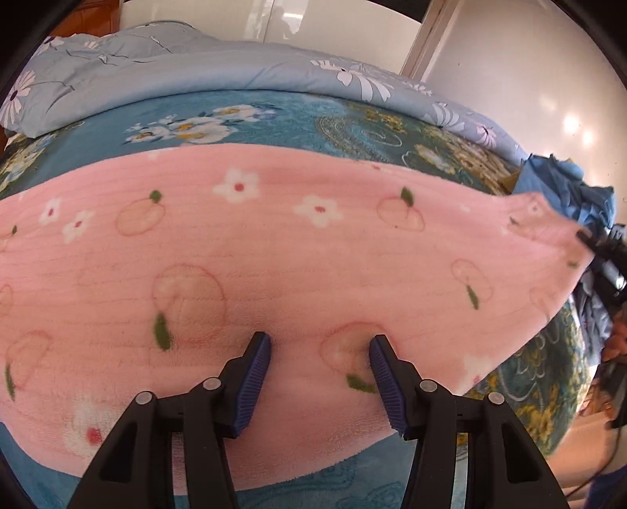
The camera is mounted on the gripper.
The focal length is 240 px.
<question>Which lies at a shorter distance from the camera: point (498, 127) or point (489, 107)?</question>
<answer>point (498, 127)</answer>
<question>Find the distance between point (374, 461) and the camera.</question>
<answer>~10.3 cm</answer>
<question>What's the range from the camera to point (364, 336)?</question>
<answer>~12.4 cm</answer>
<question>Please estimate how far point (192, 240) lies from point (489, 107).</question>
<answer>~289.5 cm</answer>
